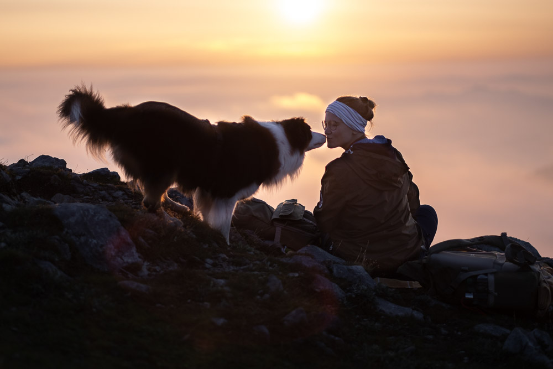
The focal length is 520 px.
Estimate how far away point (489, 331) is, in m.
5.082
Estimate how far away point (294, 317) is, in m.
4.277
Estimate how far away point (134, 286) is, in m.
4.359
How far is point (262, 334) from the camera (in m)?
4.059
